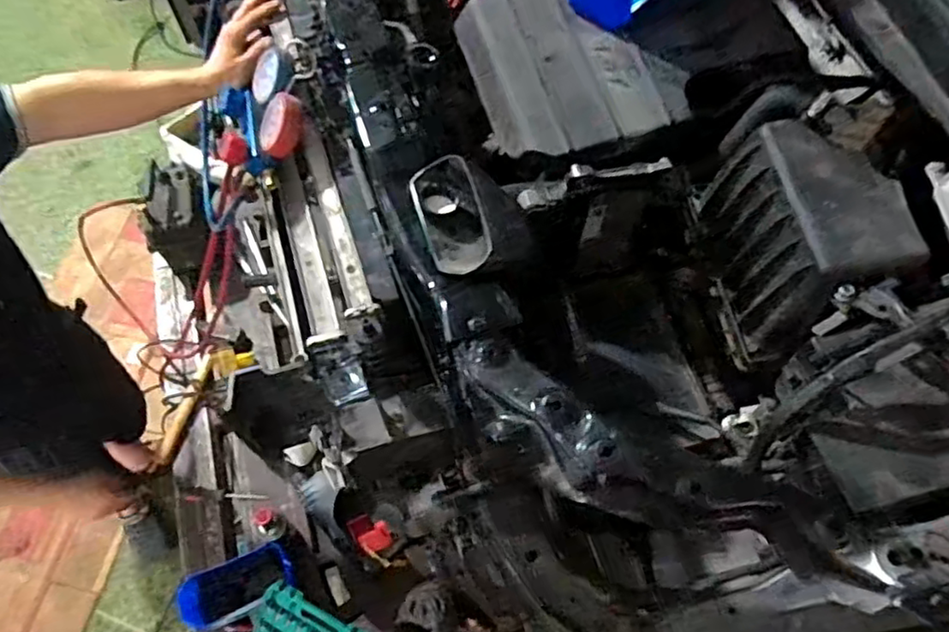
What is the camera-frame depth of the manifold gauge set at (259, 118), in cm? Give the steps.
Edges: (263, 52), (262, 173)
Actual span across the view: about 15.8 cm
Span in pixels = sqrt((263 - 262)^2 + (173 - 52)^2) = 121 px
Focal length: about 650 px
Distance = focal length * actual span / span in pixels = 650 * 15.8 / 121 = 84.9 cm
